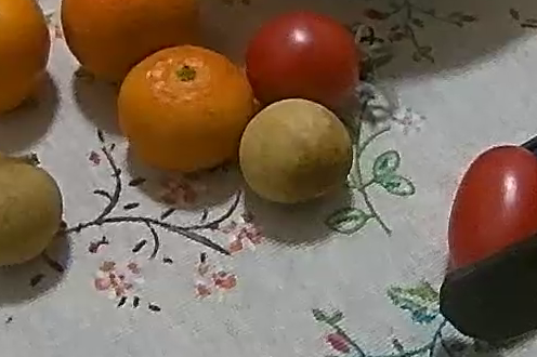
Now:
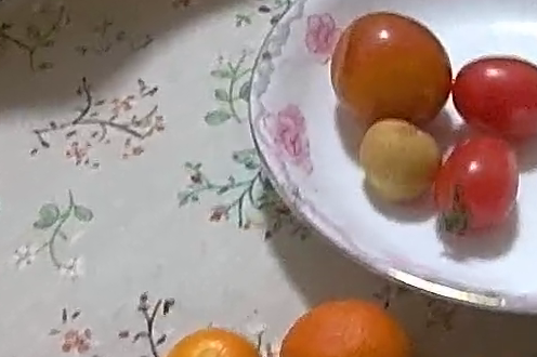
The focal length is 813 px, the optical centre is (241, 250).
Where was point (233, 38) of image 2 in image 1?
out of view
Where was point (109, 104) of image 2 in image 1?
out of view
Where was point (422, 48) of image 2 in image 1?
out of view
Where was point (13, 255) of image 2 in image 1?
out of view
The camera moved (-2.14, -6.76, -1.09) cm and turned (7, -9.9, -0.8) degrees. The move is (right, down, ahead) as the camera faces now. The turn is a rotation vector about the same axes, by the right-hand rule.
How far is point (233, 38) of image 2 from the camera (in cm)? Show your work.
Same point in image 1: out of view, so can't triangulate
Depth by eye ≈ 34.3 cm
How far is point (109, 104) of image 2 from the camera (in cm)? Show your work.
Same point in image 1: out of view, so can't triangulate
Depth by eye ≈ 33.1 cm
